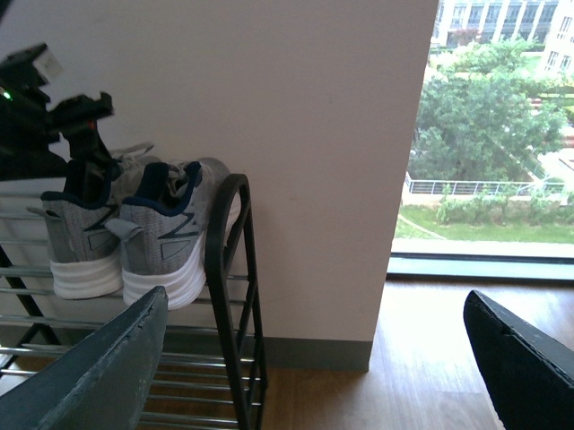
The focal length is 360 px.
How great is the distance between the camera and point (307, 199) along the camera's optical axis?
22.57 inches

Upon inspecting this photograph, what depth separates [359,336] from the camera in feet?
2.427

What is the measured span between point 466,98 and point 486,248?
53.4 cm

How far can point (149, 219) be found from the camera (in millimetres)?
328

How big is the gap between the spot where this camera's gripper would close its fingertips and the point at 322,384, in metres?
0.848

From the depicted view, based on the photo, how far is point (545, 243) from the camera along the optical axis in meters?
1.164

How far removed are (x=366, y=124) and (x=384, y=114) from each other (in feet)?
0.091

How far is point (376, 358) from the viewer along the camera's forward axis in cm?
92.2

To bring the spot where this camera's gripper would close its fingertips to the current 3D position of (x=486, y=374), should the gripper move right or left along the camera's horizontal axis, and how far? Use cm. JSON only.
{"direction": "right", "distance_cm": 4.2}

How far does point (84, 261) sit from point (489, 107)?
3.091ft

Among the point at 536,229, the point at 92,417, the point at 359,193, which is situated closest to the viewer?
the point at 92,417

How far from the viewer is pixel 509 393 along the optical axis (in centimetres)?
8.2

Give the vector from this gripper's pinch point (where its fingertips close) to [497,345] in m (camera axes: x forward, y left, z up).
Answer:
(-0.015, -0.043, -0.008)

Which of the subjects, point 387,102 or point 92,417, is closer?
point 92,417

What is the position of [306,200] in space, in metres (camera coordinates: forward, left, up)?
(0.574, -0.030, 0.031)

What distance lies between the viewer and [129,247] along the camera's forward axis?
337 mm

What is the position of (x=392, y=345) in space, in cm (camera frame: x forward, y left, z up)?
(96.3, -28.4, -34.2)

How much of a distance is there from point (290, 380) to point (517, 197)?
848 mm

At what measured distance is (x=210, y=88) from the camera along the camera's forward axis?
487 mm

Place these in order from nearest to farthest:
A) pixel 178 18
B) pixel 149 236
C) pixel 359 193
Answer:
1. pixel 149 236
2. pixel 178 18
3. pixel 359 193

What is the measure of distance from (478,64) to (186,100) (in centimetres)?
70.2

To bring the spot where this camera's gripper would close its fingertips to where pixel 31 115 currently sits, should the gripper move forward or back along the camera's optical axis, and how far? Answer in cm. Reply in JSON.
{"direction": "forward", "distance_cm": 19.2}

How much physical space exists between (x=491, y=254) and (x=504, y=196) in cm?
23.4

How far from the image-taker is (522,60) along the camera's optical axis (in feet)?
2.701

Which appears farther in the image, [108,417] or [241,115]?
[241,115]

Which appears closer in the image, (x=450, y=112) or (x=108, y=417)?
(x=108, y=417)

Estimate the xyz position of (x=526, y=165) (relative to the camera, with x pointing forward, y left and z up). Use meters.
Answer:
(0.985, -0.667, 0.151)
